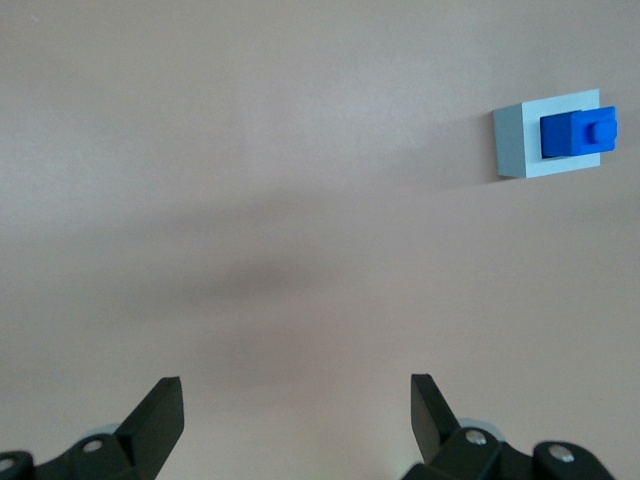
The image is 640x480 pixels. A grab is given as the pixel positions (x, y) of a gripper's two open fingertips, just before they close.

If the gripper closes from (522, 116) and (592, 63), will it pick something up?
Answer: No

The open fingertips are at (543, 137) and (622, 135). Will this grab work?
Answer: Yes

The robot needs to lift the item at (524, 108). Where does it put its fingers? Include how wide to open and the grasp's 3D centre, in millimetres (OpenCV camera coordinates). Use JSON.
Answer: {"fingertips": [[600, 97], [603, 160]], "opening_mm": 69, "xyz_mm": [304, -122, 418]}

